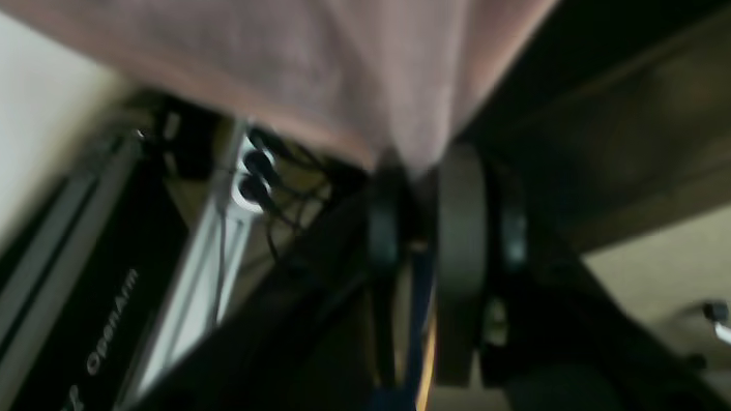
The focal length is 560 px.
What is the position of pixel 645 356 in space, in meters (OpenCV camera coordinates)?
(0.034, 0.018, 0.063)

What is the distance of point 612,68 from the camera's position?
40.3 centimetres

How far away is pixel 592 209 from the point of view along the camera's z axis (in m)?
0.503

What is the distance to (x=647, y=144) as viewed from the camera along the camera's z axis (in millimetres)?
440

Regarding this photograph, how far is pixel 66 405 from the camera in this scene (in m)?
1.122

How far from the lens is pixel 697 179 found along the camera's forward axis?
0.452 m

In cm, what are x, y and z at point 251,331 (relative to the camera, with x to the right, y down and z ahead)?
(-1.4, 1.6, 7.5)

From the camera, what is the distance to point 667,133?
1.401 feet

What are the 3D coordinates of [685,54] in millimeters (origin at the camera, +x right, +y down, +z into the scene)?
(229, -108, 377)

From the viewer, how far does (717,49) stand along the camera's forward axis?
369mm

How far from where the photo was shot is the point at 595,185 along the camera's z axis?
19.06 inches

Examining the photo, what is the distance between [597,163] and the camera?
1.532 feet
